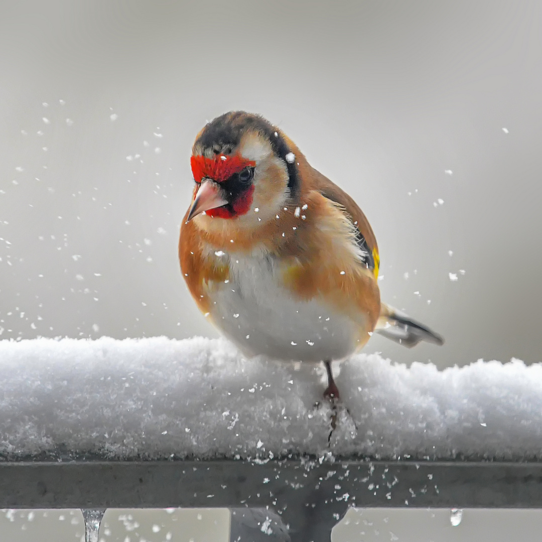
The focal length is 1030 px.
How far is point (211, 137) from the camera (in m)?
0.27
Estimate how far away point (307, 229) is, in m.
0.28
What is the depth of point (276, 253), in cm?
27.5
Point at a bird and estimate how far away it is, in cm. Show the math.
Position in the image: (281, 250)
Edges: (198, 133), (354, 353)
Size in pixels = sqrt((354 - 198)^2 + (353 - 133)^2) = 270 px
Actual size: about 7.3 cm
Distance = focal length * actual size / size in pixels = 1030 * 7.3 / 270 = 27.8 cm
